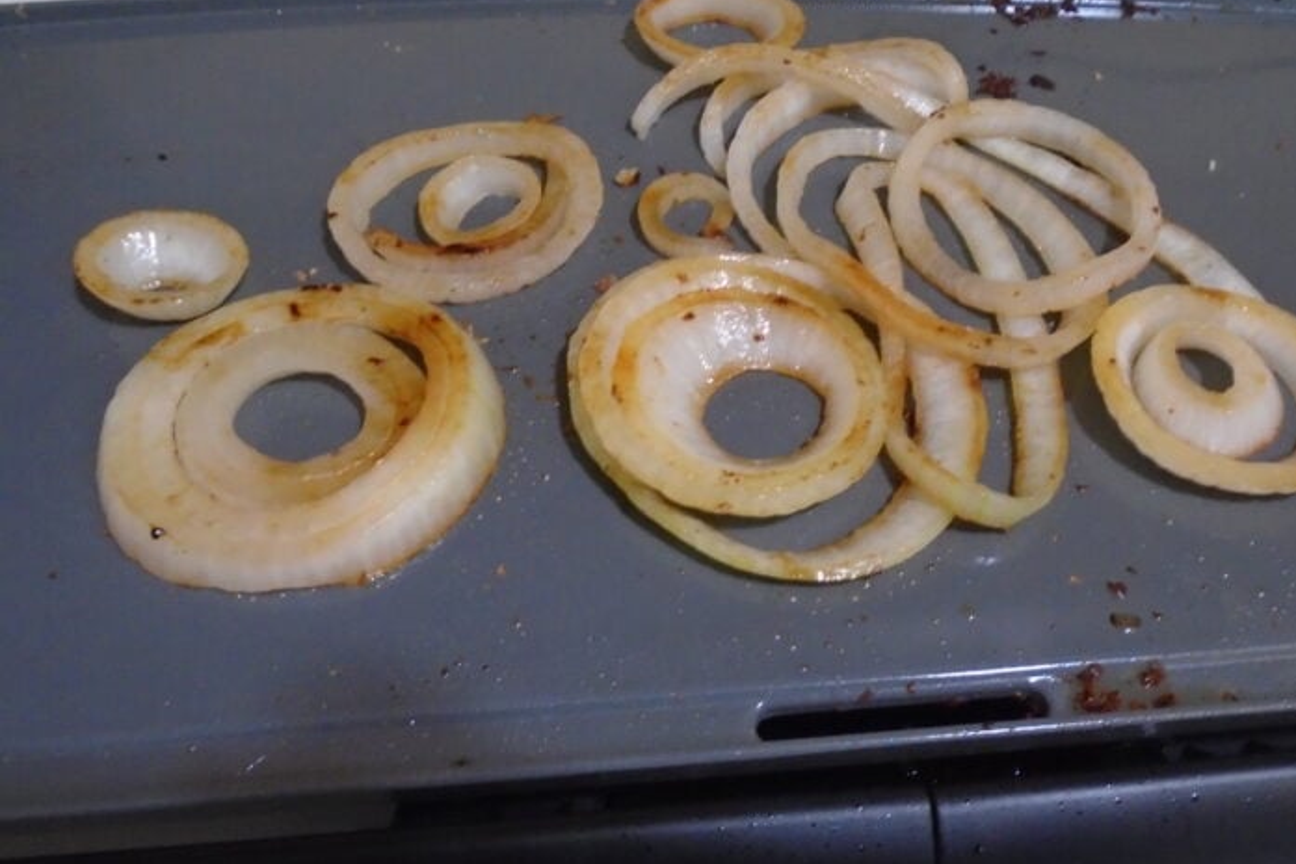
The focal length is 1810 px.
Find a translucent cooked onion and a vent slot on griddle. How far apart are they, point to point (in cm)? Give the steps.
Translucent cooked onion: at (315, 498), depth ≈ 36.7 cm
Vent slot on griddle: at (904, 716), depth ≈ 35.4 cm
Offset in the image plane ≈ 12.6 cm
Depth offset = 36.7 − 35.4 = 1.3 cm
Distance = √(offset in the image plane² + depth offset²) = √(12.6² + 1.3²) = 12.7 cm
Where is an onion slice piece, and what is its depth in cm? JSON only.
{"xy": [694, 526], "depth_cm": 36.7}
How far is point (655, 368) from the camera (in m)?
0.389
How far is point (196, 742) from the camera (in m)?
0.339
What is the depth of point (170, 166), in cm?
42.7
